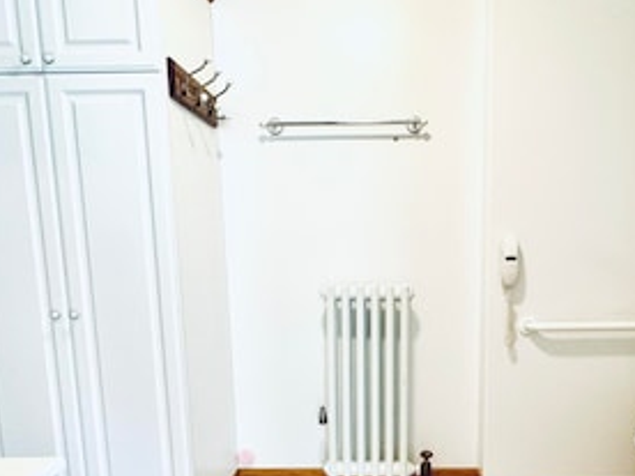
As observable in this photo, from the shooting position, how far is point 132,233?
6.92 feet

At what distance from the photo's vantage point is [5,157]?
7.10ft

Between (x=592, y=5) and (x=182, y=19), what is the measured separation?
1.60 metres

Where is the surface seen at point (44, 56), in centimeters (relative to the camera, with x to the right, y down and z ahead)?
(-86, -55, 215)

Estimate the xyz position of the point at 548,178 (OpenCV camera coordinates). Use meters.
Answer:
(0.99, -0.23, 2.37)

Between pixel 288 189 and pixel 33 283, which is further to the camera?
pixel 288 189

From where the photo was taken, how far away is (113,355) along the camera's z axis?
211cm

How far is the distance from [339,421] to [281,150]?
1.24 m

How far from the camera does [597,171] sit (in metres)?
2.35

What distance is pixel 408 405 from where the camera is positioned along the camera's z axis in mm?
2432

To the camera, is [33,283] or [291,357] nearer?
[33,283]

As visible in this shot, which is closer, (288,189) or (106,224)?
(106,224)

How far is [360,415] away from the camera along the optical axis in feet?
8.00

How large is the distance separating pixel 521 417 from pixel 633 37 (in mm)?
1648

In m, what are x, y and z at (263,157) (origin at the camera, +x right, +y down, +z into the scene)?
(-0.21, -0.32, 2.67)

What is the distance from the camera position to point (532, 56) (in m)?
2.40

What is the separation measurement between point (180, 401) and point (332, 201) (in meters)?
1.10

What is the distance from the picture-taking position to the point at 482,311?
2.46m

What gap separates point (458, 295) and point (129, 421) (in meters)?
1.47

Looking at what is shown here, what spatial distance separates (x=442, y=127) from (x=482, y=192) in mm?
331

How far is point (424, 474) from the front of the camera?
2454 millimetres
